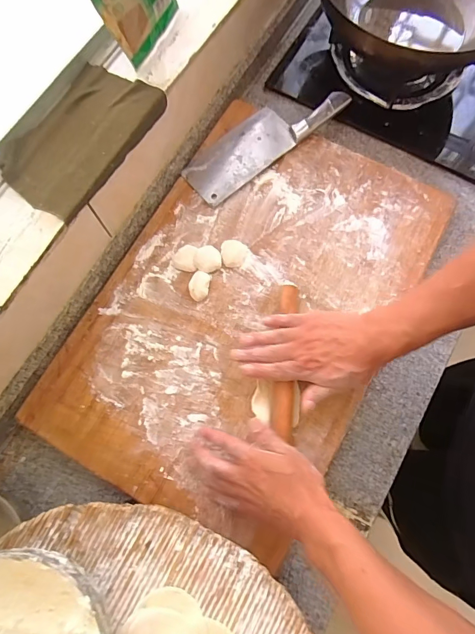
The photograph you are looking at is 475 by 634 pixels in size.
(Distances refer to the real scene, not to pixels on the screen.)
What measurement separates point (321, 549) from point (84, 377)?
360 millimetres

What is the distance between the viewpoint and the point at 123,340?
0.545m

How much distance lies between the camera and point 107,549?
0.392m

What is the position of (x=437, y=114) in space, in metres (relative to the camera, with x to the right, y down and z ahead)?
(0.334, -0.337, 0.650)

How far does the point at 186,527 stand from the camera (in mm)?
393

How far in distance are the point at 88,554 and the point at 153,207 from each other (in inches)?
17.80

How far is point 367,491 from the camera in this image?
50.8cm

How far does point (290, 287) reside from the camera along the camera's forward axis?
1.710 ft

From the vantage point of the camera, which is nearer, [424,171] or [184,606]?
[184,606]

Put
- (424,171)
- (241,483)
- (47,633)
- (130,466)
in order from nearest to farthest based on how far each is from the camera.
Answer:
(47,633)
(241,483)
(130,466)
(424,171)

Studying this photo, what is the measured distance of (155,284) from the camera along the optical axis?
56.5 cm

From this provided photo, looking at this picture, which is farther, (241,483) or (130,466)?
(130,466)

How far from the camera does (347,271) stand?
0.563 metres

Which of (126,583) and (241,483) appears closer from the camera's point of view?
(126,583)

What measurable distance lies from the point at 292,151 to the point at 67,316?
0.422 m

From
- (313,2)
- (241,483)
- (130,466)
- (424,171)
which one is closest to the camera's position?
(241,483)

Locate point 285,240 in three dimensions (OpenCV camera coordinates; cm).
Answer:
(7.1, -11.3, 57.7)

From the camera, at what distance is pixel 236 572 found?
0.383m

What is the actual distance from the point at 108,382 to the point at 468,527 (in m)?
0.486

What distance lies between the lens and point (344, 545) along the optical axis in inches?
14.61

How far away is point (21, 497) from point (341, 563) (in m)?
0.414

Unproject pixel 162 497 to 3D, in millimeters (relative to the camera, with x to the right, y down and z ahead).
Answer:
(-95, 228, 492)

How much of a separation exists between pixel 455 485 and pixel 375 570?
0.211 meters
